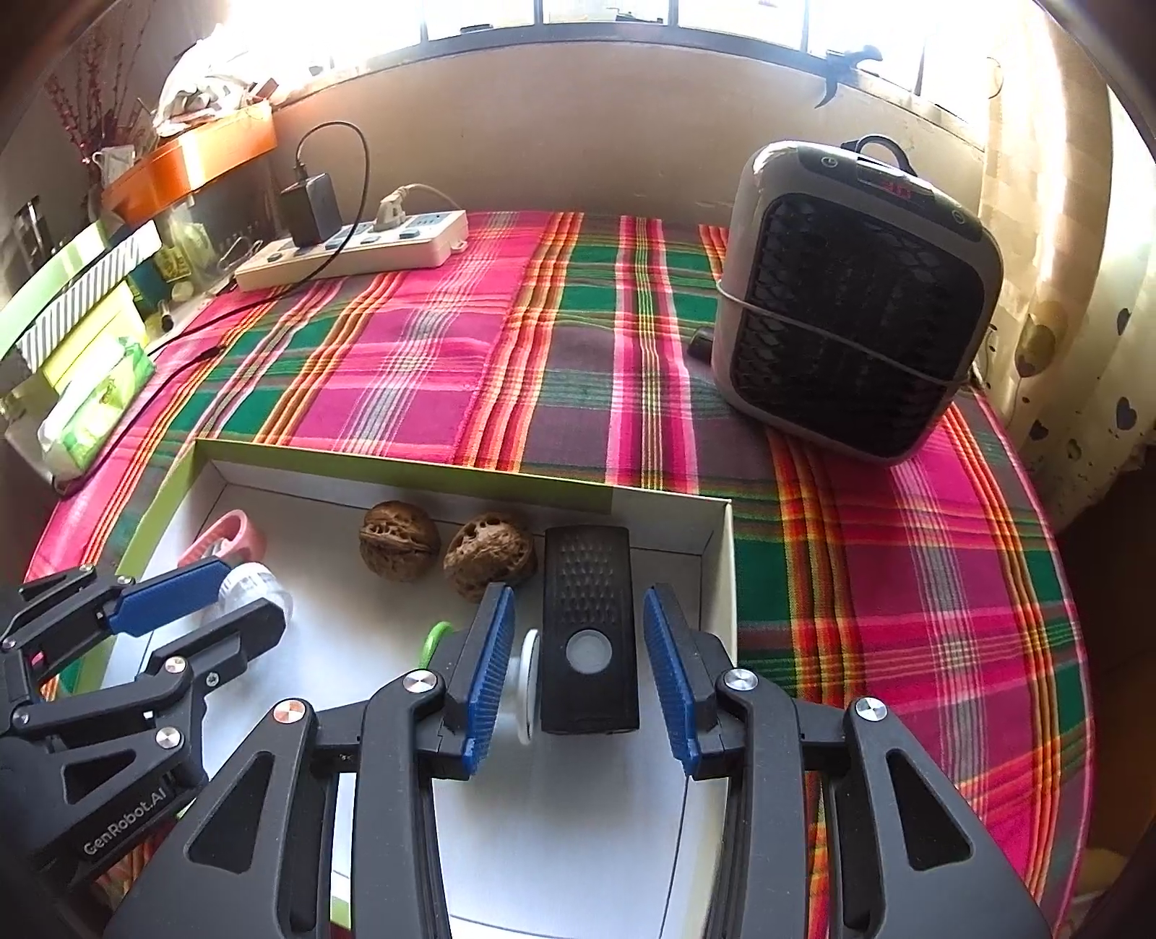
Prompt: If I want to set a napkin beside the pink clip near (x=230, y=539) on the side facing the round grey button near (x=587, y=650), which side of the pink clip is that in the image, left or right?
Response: right

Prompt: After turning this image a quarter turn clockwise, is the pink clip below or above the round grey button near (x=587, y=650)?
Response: above

